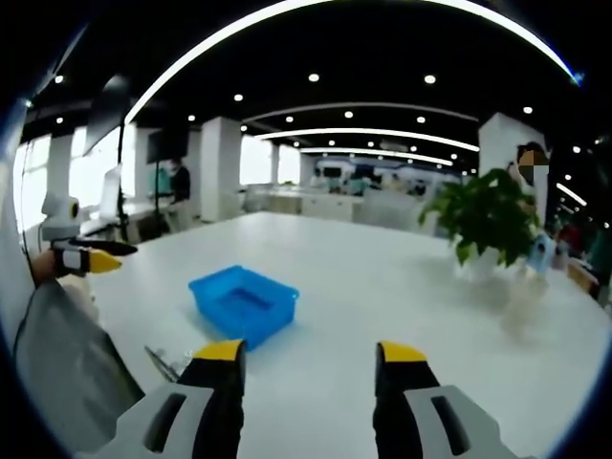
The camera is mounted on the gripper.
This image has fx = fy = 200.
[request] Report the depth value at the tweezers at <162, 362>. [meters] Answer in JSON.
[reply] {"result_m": 0.191}
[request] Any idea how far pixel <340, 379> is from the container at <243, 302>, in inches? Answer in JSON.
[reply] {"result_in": 9.0}
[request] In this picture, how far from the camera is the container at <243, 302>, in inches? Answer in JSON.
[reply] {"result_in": 14.2}
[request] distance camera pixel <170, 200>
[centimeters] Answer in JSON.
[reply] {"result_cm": 195.1}
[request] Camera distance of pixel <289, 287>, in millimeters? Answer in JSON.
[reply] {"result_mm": 327}
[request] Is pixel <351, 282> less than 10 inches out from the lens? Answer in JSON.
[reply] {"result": false}
